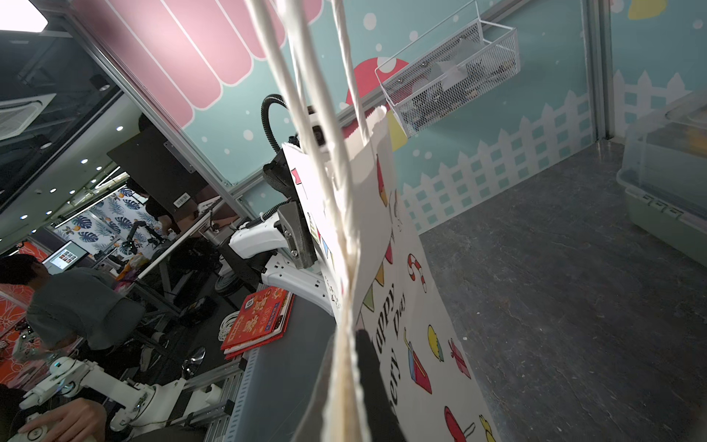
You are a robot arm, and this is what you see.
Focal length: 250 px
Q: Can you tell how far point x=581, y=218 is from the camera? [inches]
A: 21.9 inches
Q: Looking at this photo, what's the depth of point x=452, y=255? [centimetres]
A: 67.6 centimetres
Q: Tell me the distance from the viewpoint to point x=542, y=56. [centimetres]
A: 61.7 centimetres
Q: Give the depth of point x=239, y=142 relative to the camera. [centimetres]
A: 70.2 centimetres
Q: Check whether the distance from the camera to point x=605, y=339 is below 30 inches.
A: yes
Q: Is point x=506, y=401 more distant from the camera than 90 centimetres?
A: no
